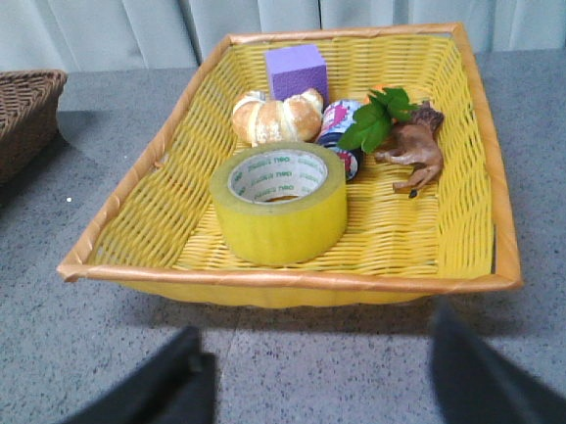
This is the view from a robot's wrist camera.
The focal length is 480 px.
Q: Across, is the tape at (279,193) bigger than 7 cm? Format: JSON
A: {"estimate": true}
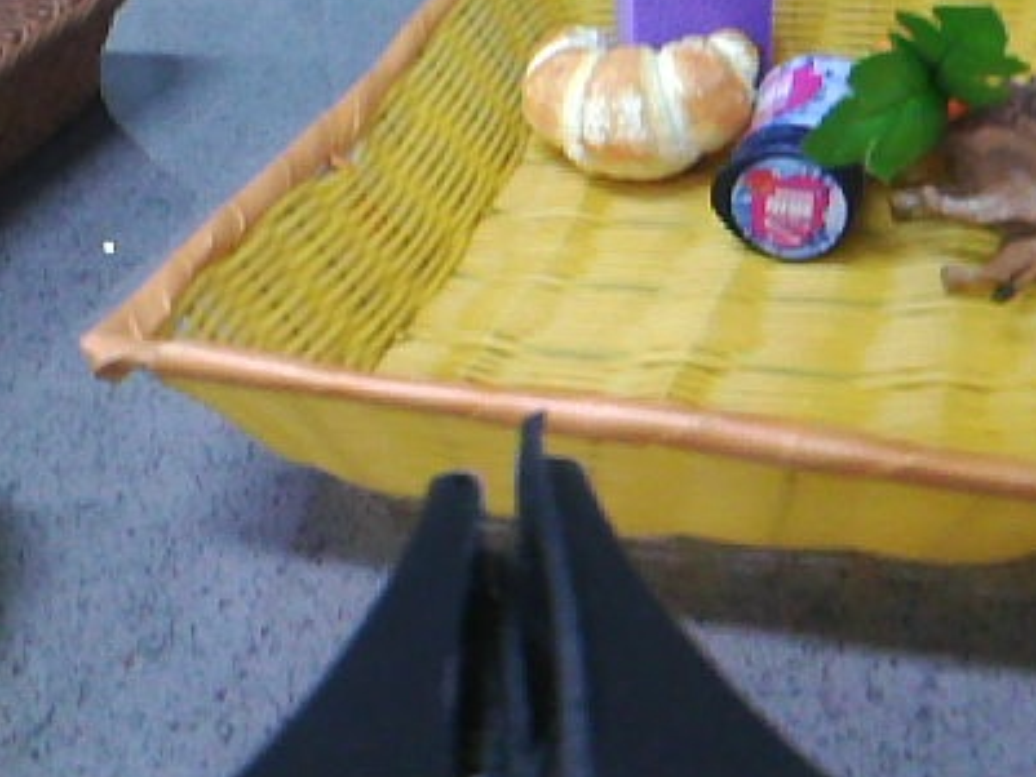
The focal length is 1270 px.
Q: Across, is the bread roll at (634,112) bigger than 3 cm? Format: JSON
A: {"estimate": true}
